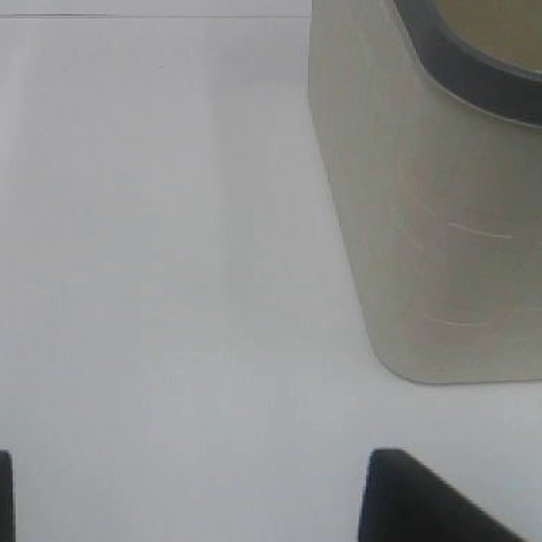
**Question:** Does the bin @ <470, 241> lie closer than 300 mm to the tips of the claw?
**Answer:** Yep

